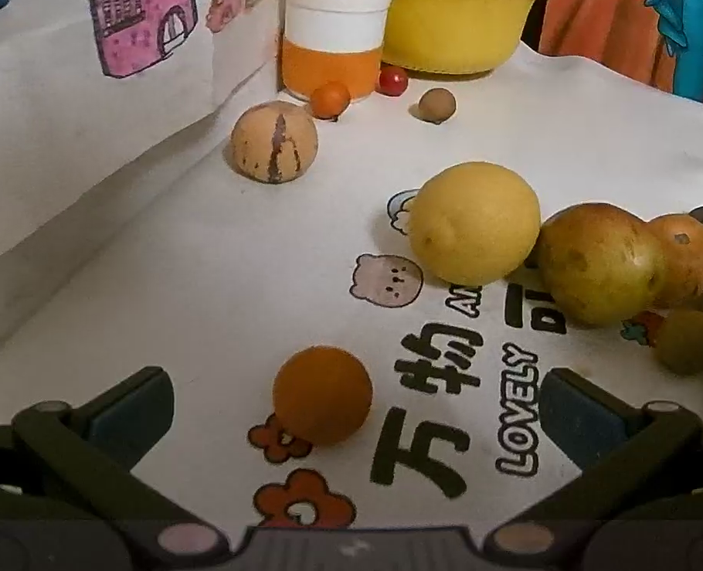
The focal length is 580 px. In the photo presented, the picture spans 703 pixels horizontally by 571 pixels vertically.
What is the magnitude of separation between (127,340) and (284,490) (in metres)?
0.090

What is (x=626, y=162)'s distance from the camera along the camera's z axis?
1.318 feet

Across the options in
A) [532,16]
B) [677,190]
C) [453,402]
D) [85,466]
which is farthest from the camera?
[532,16]

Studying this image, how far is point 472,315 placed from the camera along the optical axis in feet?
0.821

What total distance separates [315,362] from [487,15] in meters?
0.380

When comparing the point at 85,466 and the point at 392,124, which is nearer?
the point at 85,466

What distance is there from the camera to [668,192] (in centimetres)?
36.7

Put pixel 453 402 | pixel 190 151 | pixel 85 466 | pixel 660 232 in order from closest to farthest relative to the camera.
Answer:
pixel 85 466, pixel 453 402, pixel 660 232, pixel 190 151

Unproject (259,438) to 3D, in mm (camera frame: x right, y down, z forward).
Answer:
(-31, 52, 189)

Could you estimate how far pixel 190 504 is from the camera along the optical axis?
165 mm

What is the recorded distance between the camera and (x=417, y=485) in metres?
0.180

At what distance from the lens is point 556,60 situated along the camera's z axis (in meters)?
0.602

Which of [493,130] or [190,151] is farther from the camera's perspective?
[493,130]

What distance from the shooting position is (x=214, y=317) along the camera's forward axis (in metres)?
0.233

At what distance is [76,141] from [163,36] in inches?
3.13

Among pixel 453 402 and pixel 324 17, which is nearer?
pixel 453 402

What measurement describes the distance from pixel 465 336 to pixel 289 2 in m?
0.292

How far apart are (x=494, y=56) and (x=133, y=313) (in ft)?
1.345

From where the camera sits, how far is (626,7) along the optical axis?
0.752m

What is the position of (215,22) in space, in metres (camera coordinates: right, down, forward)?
(-0.077, -0.146, 0.289)

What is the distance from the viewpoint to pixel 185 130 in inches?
12.32

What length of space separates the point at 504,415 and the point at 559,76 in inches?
18.42

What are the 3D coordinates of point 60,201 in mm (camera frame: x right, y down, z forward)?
(-115, -31, 204)
